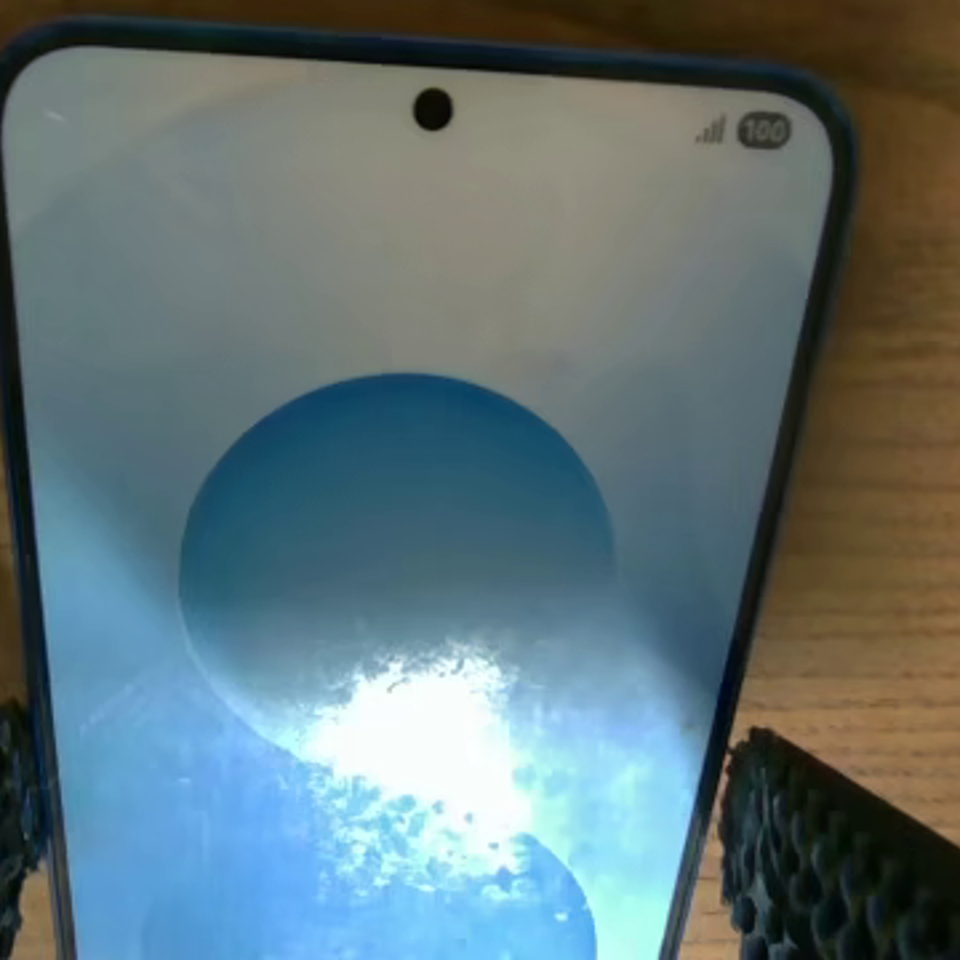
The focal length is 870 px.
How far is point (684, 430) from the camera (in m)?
0.087
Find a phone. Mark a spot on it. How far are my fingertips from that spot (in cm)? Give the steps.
Where the fingertips would meet: pixel (379, 787), depth ≈ 9.5 cm
Phone: pixel (414, 278), depth ≈ 8.1 cm
Ahead = object depth - fingertip depth = 8.1 - 9.5 = -1.4 cm
Right of the fingertips ≈ 0.3 cm
Down from the fingertips ≈ -5.3 cm
Distance = √(ahead² + right² + down²) = √((-1.4)² + 0.3² + (-5.3)²) = 5.5 cm
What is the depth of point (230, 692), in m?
0.094
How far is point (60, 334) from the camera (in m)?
0.081
